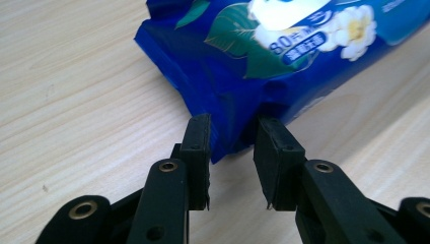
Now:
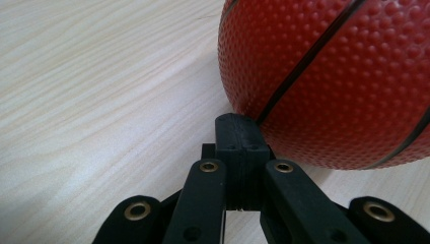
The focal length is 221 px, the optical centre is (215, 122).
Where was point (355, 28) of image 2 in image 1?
moved
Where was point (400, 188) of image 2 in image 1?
out of view
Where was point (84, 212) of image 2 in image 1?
[383, 129]
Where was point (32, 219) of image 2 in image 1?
[342, 129]
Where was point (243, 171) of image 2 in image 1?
moved
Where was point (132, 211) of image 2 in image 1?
on the gripper
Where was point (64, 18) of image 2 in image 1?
out of view
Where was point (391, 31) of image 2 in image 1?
moved
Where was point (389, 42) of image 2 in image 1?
moved
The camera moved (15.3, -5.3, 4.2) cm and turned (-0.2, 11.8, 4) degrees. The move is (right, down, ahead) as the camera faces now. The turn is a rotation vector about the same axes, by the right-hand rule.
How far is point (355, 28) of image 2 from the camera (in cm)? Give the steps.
In image 1: it moved, so can't triangulate
Estimated depth ≈ 7.2 cm
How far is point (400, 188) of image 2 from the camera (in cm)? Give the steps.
In image 1: out of view, so can't triangulate
Estimated depth ≈ 14.4 cm
